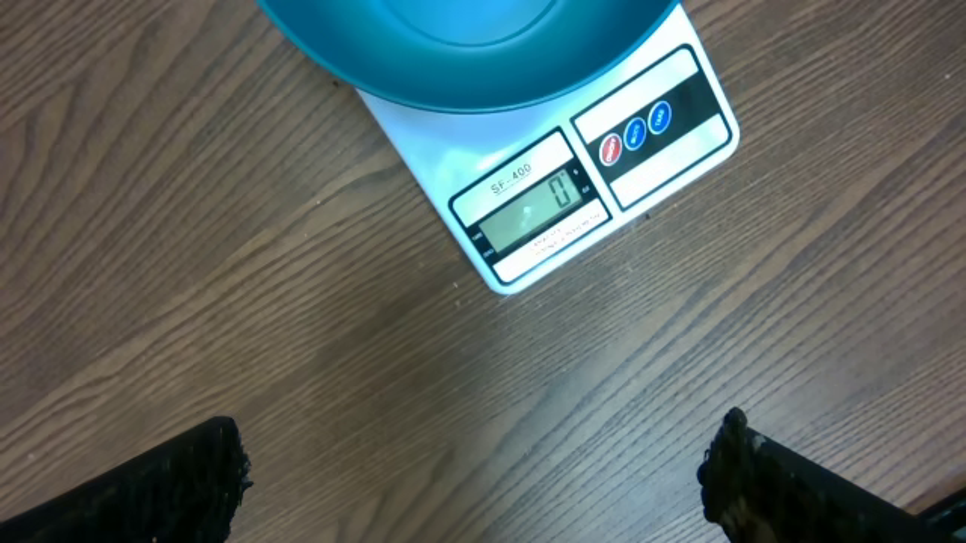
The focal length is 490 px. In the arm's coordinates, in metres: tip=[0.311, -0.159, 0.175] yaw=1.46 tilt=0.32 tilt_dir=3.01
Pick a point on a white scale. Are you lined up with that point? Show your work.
White scale: at (541, 174)
Spot straight below the gripper: (479, 286)
Gap right in the picture ≈ 0.029 m
Gap up in the picture ≈ 0.062 m
Picture right, in the arm's axes = (cos(yaw), sin(yaw)) = (cos(1.46), sin(1.46)) = (0.111, 0.994)
Picture up, in the arm's axes = (-sin(yaw), cos(yaw)) = (-0.994, 0.111)
Move = gap right * picture right + gap up * picture up = 0.029 * (0.111, 0.994) + 0.062 * (-0.994, 0.111) = (-0.058, 0.036) m
Goal = tip + move = (0.311, -0.159) + (-0.058, 0.036) = (0.253, -0.123) m
Length of the move = sqrt((-0.058)^2 + 0.036^2) = 0.068 m
Lined up (within 0.02 m)? 0.068 >= 0.02, so no
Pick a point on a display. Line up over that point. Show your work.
Display: at (545, 202)
Spot straight below the gripper: (479, 286)
Gap right in the picture ≈ 0.033 m
Gap up in the picture ≈ 0.047 m
Picture right, in the arm's axes = (cos(yaw), sin(yaw)) = (cos(1.46), sin(1.46)) = (0.111, 0.994)
Picture up, in the arm's axes = (-sin(yaw), cos(yaw)) = (-0.994, 0.111)
Move = gap right * picture right + gap up * picture up = 0.033 * (0.111, 0.994) + 0.047 * (-0.994, 0.111) = (-0.043, 0.038) m
Goal = tip + move = (0.311, -0.159) + (-0.043, 0.038) = (0.268, -0.121) m
Length of the move = sqrt((-0.043)^2 + 0.038^2) = 0.057 m
Lined up before moving (within 0.02 m)? 0.057 >= 0.02, so no
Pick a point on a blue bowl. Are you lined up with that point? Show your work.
Blue bowl: at (444, 55)
Spot straight below the gripper: (479, 286)
Gap right in the picture ≈ -0.019 m
Gap up in the picture ≈ 0.116 m
Picture right, in the arm's axes = (cos(yaw), sin(yaw)) = (cos(1.46), sin(1.46)) = (0.111, 0.994)
Picture up, in the arm's axes = (-sin(yaw), cos(yaw)) = (-0.994, 0.111)
Move = gap right * picture right + gap up * picture up = -0.019 * (0.111, 0.994) + 0.116 * (-0.994, 0.111) = (-0.117, -0.006) m
Goal = tip + move = (0.311, -0.159) + (-0.117, -0.006) = (0.194, -0.165) m
Length of the move = sqrt((-0.117)^2 + (-0.006)^2) = 0.117 m
Lined up (within 0.02 m)? 0.117 >= 0.02, so no
